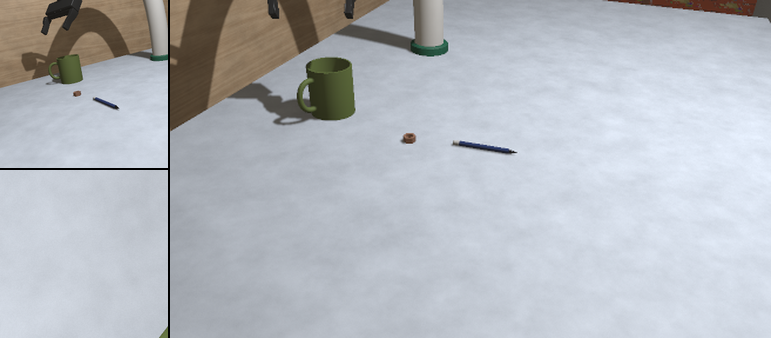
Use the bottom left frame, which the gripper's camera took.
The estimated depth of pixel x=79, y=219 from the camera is 15.1 in.
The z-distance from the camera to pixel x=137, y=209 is 15.1 in.
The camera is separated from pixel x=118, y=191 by 15.3 in.
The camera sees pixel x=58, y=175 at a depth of 15.6 in.
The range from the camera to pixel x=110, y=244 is 14.9 in.
